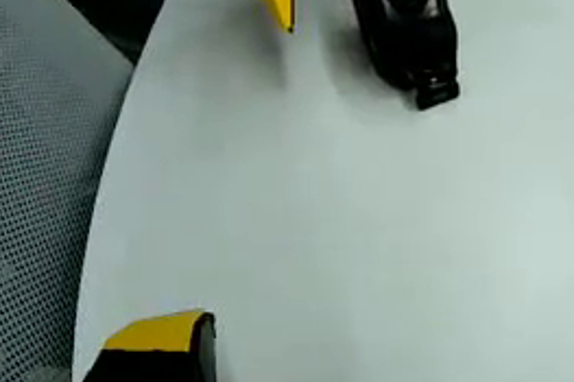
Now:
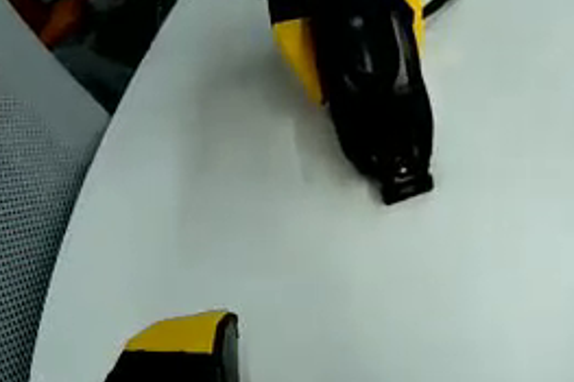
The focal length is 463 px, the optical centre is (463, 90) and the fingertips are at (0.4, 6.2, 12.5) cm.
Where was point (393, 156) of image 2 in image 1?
[425, 69]
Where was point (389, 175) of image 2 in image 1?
[424, 84]
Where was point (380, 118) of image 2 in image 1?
[410, 40]
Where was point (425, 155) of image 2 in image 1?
[453, 70]
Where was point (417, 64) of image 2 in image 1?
out of view
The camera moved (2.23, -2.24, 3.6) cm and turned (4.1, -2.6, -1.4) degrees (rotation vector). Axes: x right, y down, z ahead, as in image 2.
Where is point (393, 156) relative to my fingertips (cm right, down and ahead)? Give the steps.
In image 1: (425, 69)
Lens distortion: small
Without the rotation = (425, 69) rotated by (-4.1, 2.6, 1.4) degrees = (446, 102)
Parallax in y = 102 - 156 = -54 px
Pixels from centre = 102 - 90 = 12 px
Depth = (focal length · move down - pixels from centre · move ahead) / parallax = (463 · (-2.24) - 12 · 3.6) / (-54) = (-1037.12 - 43.2) / (-54) = -1080.32 / (-54) = 20.0 cm
Right of the camera = (x - centre x) · depth / focal length = (393 - 463) · 20.0 / 463 = -3.0 cm
Down from the camera = (y - centre y) · depth / focal length = (156 - 90) · 20.0 / 463 = 2.9 cm
Offset = (right, down, depth) - fingertips = (-3.0, 2.9, 20.0) - (0.4, 6.2, 12.5) = (-3.4, -3.3, 7.5) cm
Between the fingers? no
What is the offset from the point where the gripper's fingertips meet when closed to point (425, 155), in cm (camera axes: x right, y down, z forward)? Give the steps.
In image 1: (453, 70)
Lens distortion: small
Without the rotation = (453, 70) rotated by (-4.1, 2.6, 1.4) degrees = (474, 103)
Parallax in y = 103 - 155 = -52 px
Pixels from centre = 103 - 90 = 13 px
Depth = (focal length · move down - pixels from centre · move ahead) / parallax = (463 · (-2.24) - 13 · 3.6) / (-52) = (-1037.12 - 46.8) / (-52) = -1083.92 / (-52) = 20.8 cm
Right of the camera = (x - centre x) · depth / focal length = (425 - 463) · 20.8 / 463 = -1.7 cm
Down from the camera = (y - centre y) · depth / focal length = (155 - 90) · 20.8 / 463 = 2.9 cm
Offset = (right, down, depth) - fingertips = (-1.7, 2.9, 20.8) - (0.4, 6.2, 12.5) = (-2.1, -3.3, 8.3) cm
Between the fingers? no
